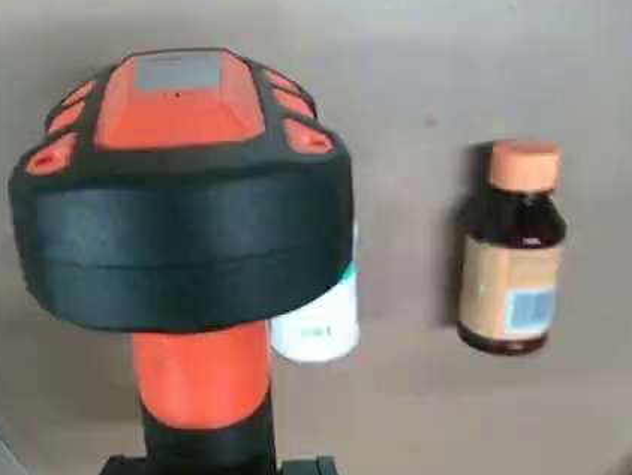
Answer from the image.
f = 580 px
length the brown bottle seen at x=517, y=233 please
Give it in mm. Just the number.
100
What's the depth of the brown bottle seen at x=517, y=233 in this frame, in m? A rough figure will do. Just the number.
0.26
